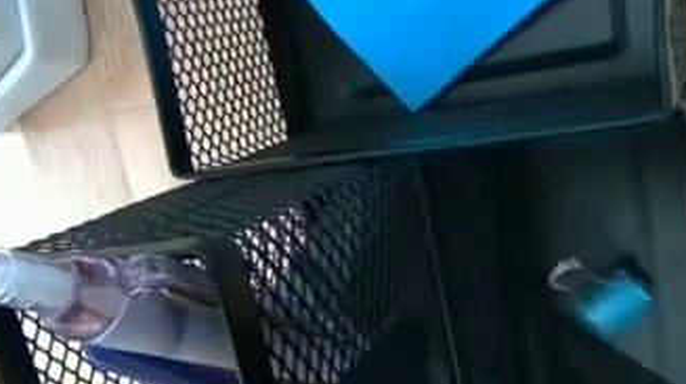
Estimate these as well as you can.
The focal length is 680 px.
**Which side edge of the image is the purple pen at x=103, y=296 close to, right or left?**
left

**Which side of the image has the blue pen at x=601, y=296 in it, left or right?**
right

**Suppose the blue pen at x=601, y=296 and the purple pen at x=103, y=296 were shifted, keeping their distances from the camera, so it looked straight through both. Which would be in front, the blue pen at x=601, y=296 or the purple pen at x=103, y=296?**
the purple pen

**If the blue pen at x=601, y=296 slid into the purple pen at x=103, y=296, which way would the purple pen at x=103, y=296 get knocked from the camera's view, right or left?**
left

